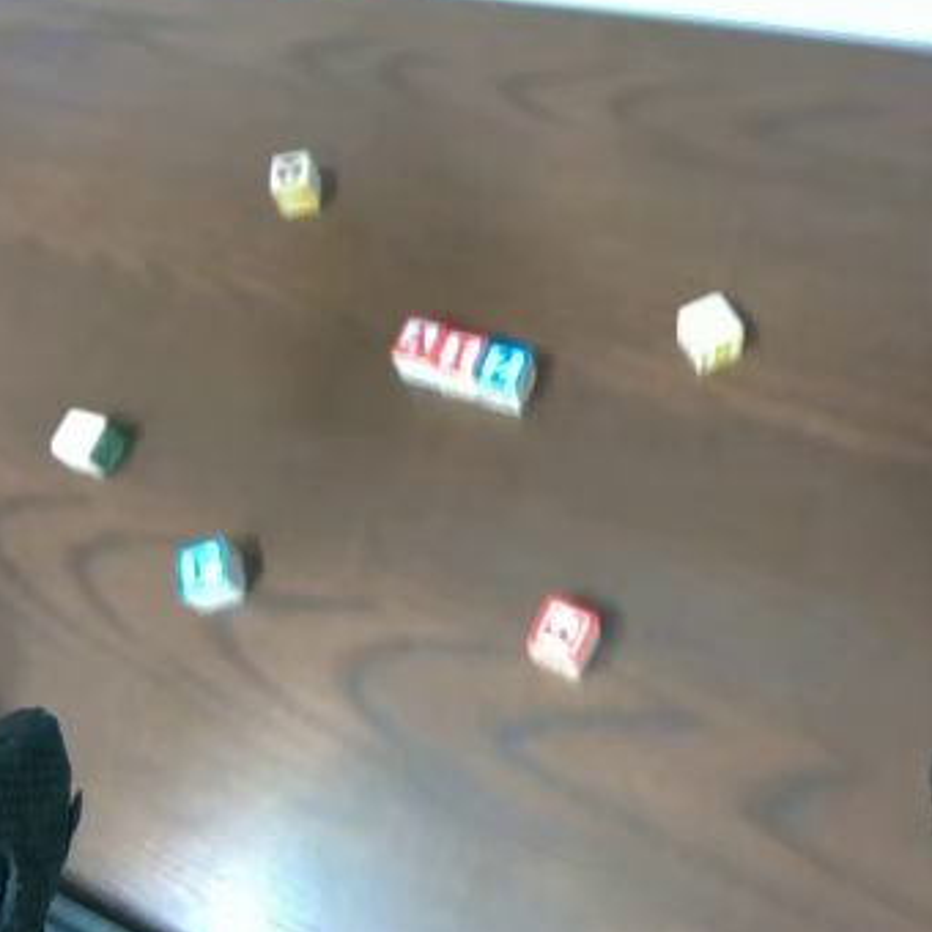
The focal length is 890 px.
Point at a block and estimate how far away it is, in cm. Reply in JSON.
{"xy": [711, 330], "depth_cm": 54.7}
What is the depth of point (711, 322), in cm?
54.9
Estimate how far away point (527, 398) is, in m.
0.58
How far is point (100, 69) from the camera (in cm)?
82.0
